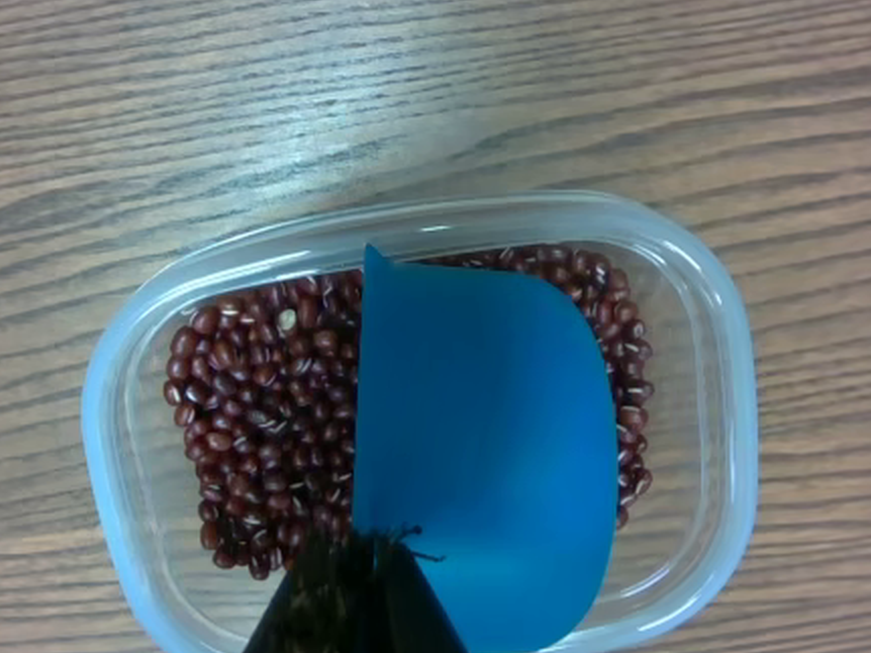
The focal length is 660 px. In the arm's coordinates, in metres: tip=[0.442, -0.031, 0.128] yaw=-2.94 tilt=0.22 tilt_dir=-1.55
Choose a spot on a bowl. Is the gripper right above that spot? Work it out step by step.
Bowl: pixel (605, 223)
Where the gripper would land: (359, 382)
Error right in the picture: about 0.054 m
Error up in the picture: about 0.048 m
Picture right, in the arm's axes = (cos(yaw), sin(yaw)) = (cos(-2.94), sin(-2.94)) = (-0.980, -0.200)
Picture up, in the arm's axes = (-sin(yaw), cos(yaw)) = (0.200, -0.980)
Move = error right * picture right + error up * picture up = 0.054 * (-0.980, -0.200) + 0.048 * (0.200, -0.980) = (-0.043, -0.058) m
Goal = tip + move = (0.442, -0.031) + (-0.043, -0.058) = (0.399, -0.089) m
Length of the move = sqrt((-0.043)^2 + (-0.058)^2) = 0.072 m
Lined up (within 0.02 m)? 0.072 >= 0.02, so no
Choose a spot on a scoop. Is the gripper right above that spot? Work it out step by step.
Scoop: pixel (488, 415)
Where the gripper would land: (359, 382)
Error right in the picture: about 0.020 m
Error up in the picture: about 0.017 m, after correcting for the viewing angle (in raw pixels, the point is below the landing spot)
Picture right, in the arm's axes = (cos(yaw), sin(yaw)) = (cos(-2.94), sin(-2.94)) = (-0.980, -0.200)
Picture up, in the arm's axes = (-sin(yaw), cos(yaw)) = (0.200, -0.980)
Move = error right * picture right + error up * picture up = 0.020 * (-0.980, -0.200) + 0.017 * (0.200, -0.980) = (-0.016, -0.021) m
Goal = tip + move = (0.442, -0.031) + (-0.016, -0.021) = (0.426, -0.052) m
Length of the move = sqrt((-0.016)^2 + (-0.021)^2) = 0.026 m
Lined up (within 0.02 m)? 0.026 >= 0.02, so no
